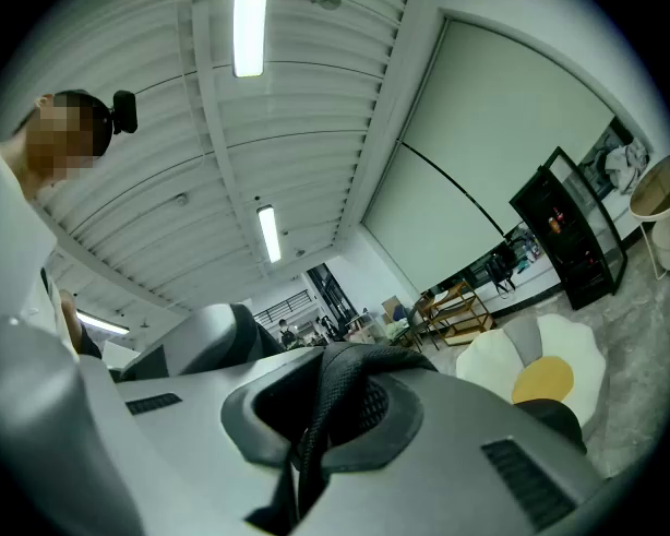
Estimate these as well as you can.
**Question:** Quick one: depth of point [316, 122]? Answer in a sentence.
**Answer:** The camera is 1.44 meters from point [316, 122].

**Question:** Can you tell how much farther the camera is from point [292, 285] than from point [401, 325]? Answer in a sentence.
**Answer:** Point [292, 285] is farther by 2.32 meters.

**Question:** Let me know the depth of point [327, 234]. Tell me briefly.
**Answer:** Estimated at 3.61 meters.

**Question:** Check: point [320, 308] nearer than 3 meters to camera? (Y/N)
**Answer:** N

